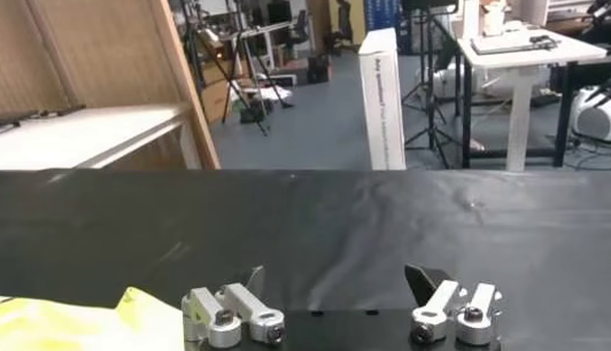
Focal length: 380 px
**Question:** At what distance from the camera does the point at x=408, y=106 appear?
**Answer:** approx. 3733 mm

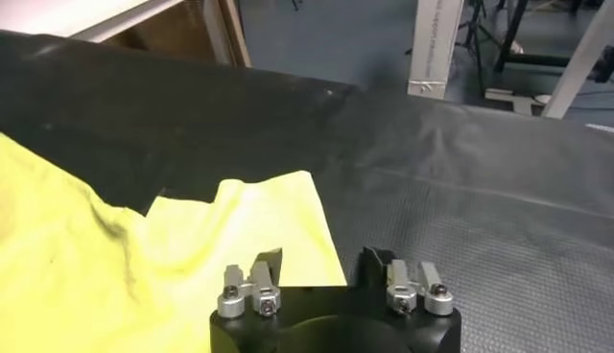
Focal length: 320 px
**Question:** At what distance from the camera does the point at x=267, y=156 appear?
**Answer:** approx. 318 mm

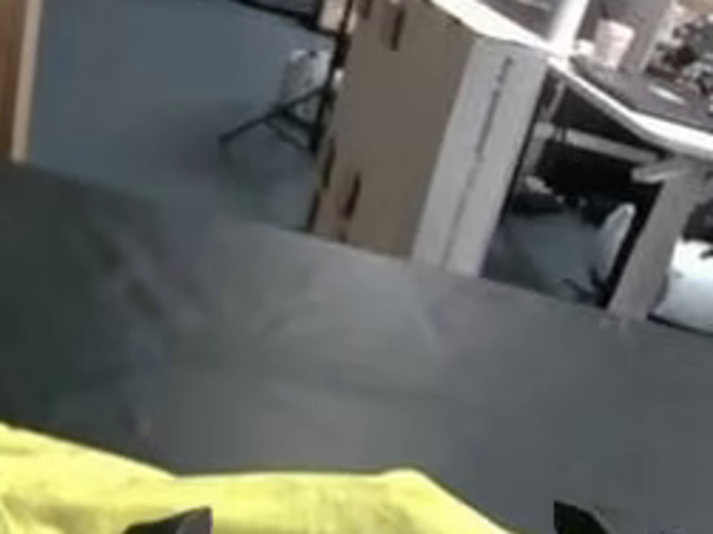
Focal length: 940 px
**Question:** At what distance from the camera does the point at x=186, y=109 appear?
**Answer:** approx. 3772 mm

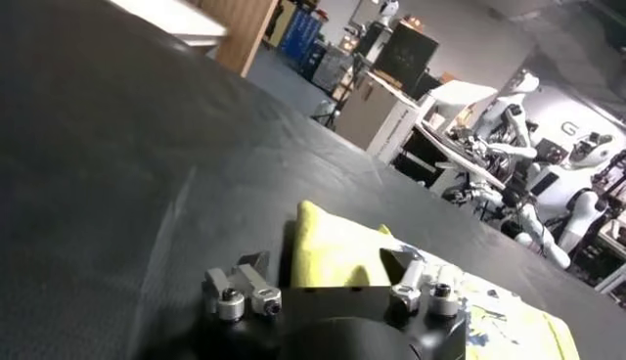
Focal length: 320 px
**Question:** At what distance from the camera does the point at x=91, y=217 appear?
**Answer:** approx. 182 mm

